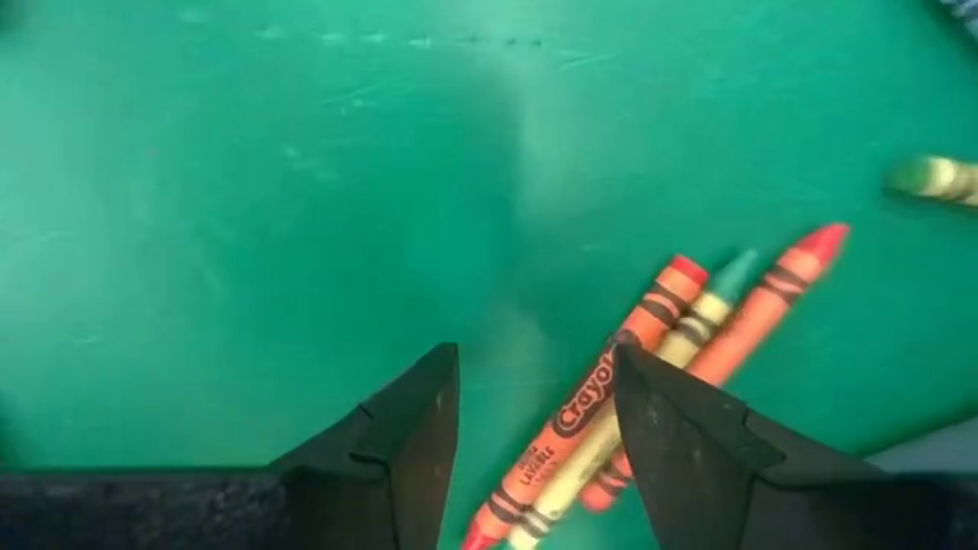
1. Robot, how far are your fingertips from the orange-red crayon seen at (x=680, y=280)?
3.7 cm
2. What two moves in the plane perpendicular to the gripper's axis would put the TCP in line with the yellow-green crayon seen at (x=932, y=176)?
8.7 cm right, then 4.0 cm up
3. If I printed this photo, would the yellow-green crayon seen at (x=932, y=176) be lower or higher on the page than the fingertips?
higher
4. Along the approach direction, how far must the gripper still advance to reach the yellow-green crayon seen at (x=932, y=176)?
1.4 cm
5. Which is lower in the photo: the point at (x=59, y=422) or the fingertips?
the point at (x=59, y=422)
